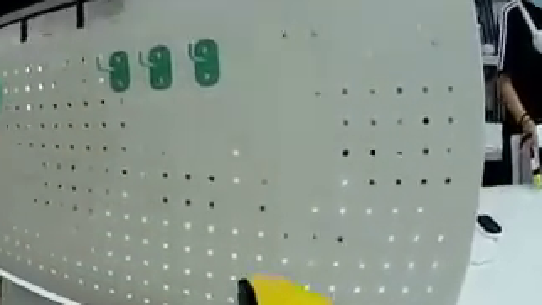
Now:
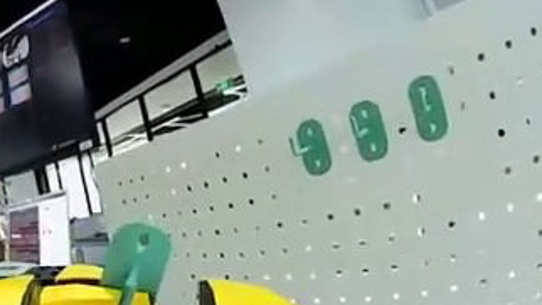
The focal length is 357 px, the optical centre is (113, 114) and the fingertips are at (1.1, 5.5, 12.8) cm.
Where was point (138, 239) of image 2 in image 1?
out of view
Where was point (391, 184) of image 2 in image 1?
[169, 110]
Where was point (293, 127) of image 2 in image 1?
[108, 54]
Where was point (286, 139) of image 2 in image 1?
[101, 61]
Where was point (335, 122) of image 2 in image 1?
[138, 56]
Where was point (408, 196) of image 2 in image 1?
[180, 122]
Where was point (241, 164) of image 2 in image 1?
[67, 74]
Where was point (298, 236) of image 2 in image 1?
[98, 136]
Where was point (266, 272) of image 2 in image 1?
[72, 162]
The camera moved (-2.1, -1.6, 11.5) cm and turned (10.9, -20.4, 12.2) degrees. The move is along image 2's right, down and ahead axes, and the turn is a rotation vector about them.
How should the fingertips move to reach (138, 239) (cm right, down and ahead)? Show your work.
Same point in image 1: out of view, so can't triangulate
Estimated depth ≈ 16.0 cm
Right of the camera ≈ 1.2 cm
Down from the camera ≈ 5.8 cm
From the fingertips = (right, down, depth) − fingertips = (1.2, 5.8, 16.0) − (1.1, 5.5, 12.8) = (0.1, 0.3, 3.2) cm
Would the fingertips close on that exact spot? no
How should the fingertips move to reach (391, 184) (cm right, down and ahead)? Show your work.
Same point in image 1: (169, 110)
Lens distortion: too large to triangulate
Estimated depth ≈ 19.9 cm
Right of the camera ≈ 20.4 cm
Down from the camera ≈ 5.1 cm
From the fingertips = (right, down, depth) − fingertips = (20.4, 5.1, 19.9) − (1.1, 5.5, 12.8) = (19.3, -0.4, 7.1) cm
Would the fingertips close on that exact spot? no
